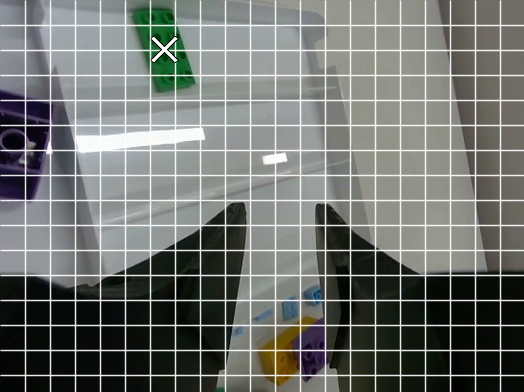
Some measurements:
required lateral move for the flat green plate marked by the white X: Left
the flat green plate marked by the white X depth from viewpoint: 297 mm
